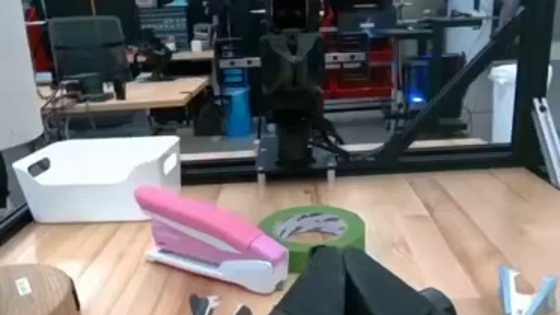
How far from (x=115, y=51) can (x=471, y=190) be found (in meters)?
3.37

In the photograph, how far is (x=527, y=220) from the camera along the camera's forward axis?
1.857 ft

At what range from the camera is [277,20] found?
608mm

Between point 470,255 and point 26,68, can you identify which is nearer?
point 26,68

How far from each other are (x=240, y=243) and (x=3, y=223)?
1.172ft

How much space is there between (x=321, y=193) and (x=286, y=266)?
10.08 inches

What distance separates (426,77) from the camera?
431.8 cm

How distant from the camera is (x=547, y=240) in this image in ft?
1.69

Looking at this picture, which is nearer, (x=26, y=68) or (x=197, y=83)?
(x=26, y=68)

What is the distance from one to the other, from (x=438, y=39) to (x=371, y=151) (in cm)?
361.3

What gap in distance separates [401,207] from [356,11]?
4.51m

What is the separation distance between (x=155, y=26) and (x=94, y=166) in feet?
15.46

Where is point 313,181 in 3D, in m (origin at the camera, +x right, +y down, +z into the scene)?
(0.053, 0.038, 0.757)

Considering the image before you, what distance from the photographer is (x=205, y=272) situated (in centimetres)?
47.3

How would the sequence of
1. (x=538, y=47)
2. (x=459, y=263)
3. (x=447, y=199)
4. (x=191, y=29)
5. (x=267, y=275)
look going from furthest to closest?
1. (x=191, y=29)
2. (x=538, y=47)
3. (x=447, y=199)
4. (x=459, y=263)
5. (x=267, y=275)

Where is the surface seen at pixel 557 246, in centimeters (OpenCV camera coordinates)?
(29.6, 9.4, 49.9)

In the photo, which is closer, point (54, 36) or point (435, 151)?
point (435, 151)

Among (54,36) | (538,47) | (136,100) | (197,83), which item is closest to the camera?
(538,47)

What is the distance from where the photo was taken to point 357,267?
0.304ft

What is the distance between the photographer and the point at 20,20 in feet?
1.20

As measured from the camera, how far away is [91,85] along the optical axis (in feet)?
7.35

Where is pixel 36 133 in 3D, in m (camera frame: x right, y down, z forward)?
(-0.184, -0.018, 0.378)

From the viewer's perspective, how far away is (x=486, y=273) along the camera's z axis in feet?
1.50
